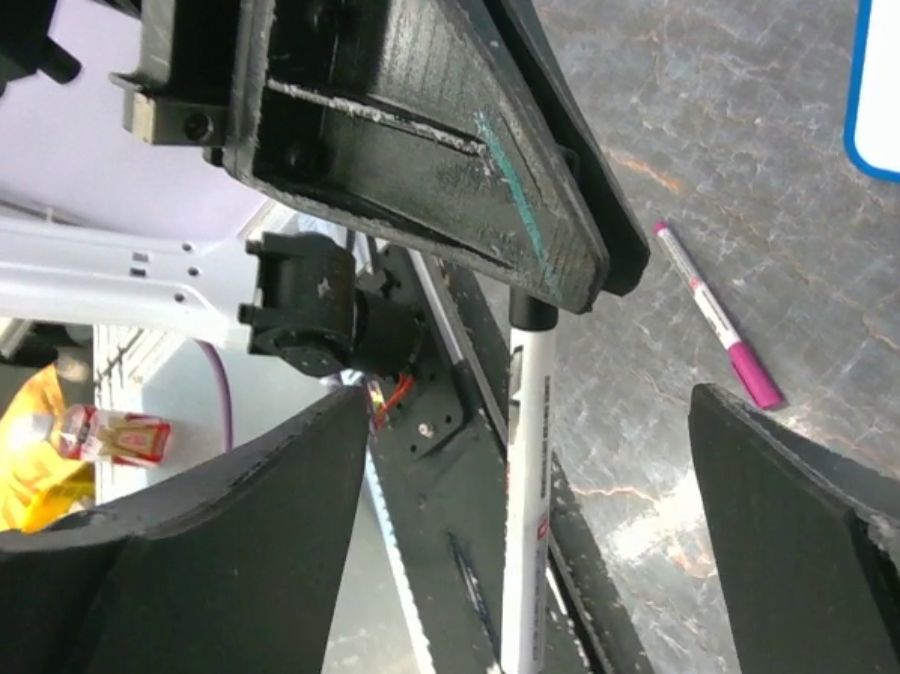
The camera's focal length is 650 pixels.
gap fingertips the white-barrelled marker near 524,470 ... 1.7 cm
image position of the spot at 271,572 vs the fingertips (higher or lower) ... lower
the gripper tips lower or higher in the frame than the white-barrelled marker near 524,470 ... higher
